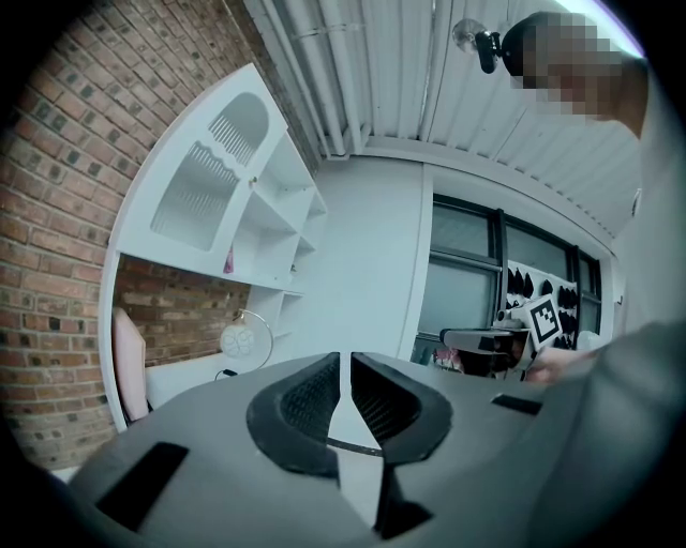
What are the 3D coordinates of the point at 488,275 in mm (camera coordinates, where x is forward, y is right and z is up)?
(1369, 1518, -33)

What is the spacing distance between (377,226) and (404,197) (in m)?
0.394

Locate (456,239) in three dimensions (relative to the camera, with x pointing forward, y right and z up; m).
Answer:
(1.596, 1.270, 0.377)

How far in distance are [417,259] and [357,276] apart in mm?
485

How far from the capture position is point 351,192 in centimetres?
141.8

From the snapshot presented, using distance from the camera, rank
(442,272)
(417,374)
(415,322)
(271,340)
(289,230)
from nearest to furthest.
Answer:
(417,374)
(271,340)
(289,230)
(415,322)
(442,272)

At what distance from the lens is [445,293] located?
1.414 m

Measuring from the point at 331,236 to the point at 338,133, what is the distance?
0.861 meters

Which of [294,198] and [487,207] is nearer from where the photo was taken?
[294,198]

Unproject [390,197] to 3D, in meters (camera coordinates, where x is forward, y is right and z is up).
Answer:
(1.346, 0.423, 0.674)

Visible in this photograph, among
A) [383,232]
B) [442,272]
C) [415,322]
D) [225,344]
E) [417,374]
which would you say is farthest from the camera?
[442,272]

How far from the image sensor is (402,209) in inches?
51.29

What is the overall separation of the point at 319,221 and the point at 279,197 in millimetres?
348

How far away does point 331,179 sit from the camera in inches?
58.82

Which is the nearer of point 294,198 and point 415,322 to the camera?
point 294,198

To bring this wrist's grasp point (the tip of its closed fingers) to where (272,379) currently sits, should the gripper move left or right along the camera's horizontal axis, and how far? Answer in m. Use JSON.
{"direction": "left", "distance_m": 0.043}

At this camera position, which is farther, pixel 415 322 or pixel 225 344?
pixel 415 322

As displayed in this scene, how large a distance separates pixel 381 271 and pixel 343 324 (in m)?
0.489

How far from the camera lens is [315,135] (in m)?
1.282

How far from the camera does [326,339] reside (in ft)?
3.754

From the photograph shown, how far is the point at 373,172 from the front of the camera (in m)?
1.440

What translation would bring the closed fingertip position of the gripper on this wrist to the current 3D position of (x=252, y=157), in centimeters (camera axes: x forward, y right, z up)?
(32.1, -31.0, 43.6)

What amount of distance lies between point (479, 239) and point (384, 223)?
1284 mm

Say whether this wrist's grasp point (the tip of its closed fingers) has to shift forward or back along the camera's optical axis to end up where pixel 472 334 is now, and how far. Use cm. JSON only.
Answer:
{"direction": "forward", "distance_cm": 7.9}

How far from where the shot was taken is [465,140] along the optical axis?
1119 millimetres

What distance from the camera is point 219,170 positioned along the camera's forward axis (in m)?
0.344

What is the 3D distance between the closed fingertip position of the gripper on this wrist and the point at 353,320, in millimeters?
1087
